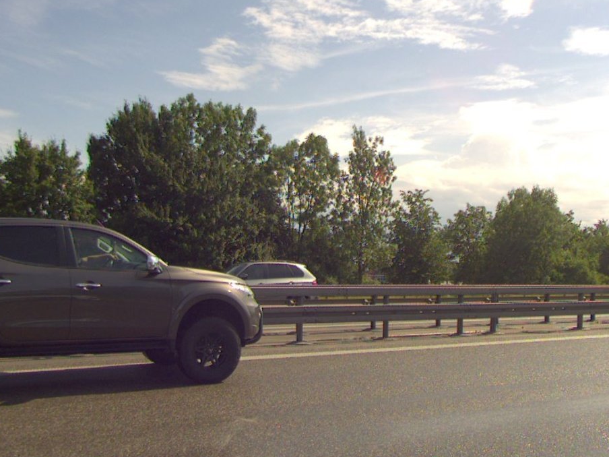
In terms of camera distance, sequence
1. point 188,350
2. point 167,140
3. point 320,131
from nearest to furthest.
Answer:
1. point 188,350
2. point 167,140
3. point 320,131

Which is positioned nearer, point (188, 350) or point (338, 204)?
point (188, 350)

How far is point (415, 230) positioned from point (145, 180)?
28.2 meters

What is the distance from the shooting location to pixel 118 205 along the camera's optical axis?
3905 cm

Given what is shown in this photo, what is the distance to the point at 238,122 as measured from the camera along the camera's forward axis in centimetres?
4295

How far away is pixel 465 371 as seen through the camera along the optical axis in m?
8.74

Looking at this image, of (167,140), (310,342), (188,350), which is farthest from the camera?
(167,140)

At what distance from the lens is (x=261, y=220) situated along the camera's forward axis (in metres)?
40.4

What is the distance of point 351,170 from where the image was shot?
4473 cm

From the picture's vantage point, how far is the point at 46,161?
33425 mm

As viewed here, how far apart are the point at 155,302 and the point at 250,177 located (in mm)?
33914

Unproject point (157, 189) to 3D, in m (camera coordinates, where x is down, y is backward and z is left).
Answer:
(-2.10, -37.37, 8.23)

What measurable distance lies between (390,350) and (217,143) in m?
30.8

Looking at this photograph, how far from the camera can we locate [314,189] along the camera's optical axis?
159 feet

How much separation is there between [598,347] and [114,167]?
32.2 meters

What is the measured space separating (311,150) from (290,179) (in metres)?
5.39

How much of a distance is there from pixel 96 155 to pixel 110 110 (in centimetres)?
290

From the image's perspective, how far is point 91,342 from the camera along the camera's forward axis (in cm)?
737

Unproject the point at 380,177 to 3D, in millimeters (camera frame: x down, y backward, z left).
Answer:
(-3296, -45362, -5156)

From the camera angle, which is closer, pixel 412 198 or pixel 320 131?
pixel 320 131

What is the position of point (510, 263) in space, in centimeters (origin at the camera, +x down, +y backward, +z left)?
(270, -5246, -1627)

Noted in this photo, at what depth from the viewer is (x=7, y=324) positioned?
6847mm

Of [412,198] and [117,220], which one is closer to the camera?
[117,220]
